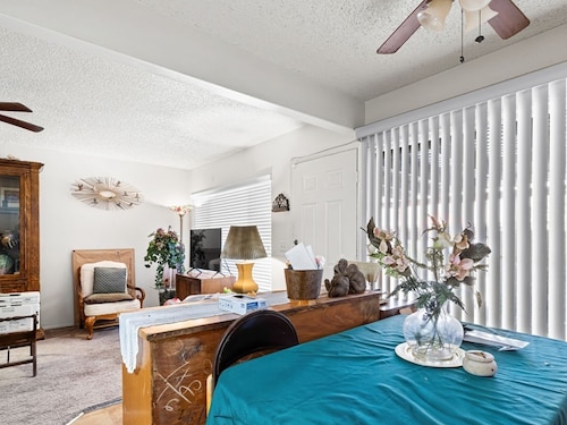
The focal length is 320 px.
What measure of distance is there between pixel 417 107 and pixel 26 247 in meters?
4.75

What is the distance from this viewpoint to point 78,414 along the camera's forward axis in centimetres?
235

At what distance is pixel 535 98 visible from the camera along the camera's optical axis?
82.9 inches

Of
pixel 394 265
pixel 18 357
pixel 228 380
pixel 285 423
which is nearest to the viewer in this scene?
pixel 285 423

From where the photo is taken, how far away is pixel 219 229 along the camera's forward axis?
510 cm

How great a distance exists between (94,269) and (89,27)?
12.4 ft

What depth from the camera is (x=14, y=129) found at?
3869 millimetres

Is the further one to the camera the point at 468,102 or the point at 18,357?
the point at 18,357

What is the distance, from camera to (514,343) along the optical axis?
1389 mm

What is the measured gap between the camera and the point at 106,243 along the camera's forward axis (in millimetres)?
5176

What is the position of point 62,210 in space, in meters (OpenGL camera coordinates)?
(-3.28, 0.02, -4.83)

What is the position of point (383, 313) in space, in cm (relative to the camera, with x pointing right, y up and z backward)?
(66, -66, -208)

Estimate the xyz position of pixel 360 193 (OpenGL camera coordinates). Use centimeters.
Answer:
(73, 18, -310)

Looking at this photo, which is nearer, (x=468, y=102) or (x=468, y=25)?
(x=468, y=25)

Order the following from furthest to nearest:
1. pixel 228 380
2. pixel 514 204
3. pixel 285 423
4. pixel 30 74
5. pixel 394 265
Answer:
pixel 30 74 > pixel 514 204 > pixel 394 265 > pixel 228 380 > pixel 285 423

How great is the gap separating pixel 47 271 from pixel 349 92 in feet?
15.6

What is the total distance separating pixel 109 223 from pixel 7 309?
226 cm

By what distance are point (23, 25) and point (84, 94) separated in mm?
1468

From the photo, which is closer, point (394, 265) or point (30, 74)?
point (394, 265)

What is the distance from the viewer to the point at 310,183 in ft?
11.8

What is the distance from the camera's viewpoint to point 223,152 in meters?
4.87

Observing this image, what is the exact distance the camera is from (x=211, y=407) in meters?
1.01

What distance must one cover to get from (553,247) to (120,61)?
2.82m
